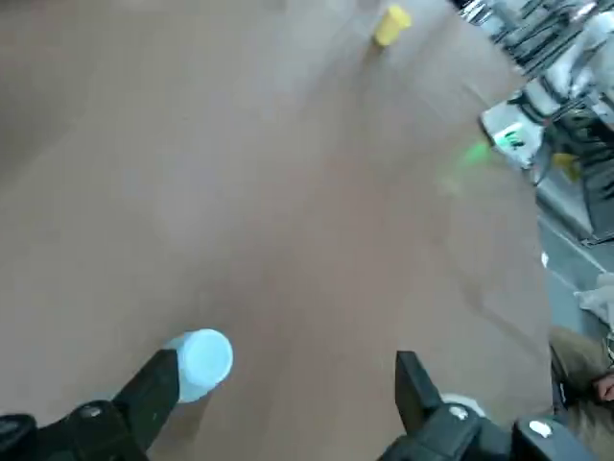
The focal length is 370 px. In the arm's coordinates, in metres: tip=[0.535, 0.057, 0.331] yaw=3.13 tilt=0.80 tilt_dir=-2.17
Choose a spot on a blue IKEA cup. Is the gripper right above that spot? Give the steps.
Blue IKEA cup: at (196, 363)
Spot straight below the gripper: (159, 410)
Gap right in the picture ≈ 0.016 m
Gap up in the picture ≈ 0.038 m
Picture right, in the arm's axes = (cos(yaw), sin(yaw)) = (cos(3.13), sin(3.13)) = (-1.000, 0.012)
Picture up, in the arm's axes = (-sin(yaw), cos(yaw)) = (-0.012, -1.000)
Move = gap right × picture right + gap up × picture up = 0.016 × (-1.000, 0.012) + 0.038 × (-0.012, -1.000) = (-0.016, -0.038) m
Target = tip + move = (0.535, 0.057) + (-0.016, -0.038) = (0.519, 0.019) m
Length of the move = √((-0.016)² + (-0.038)²) = 0.041 m
Lined up (within 0.02 m)? 0.041 ≥ 0.02, so no
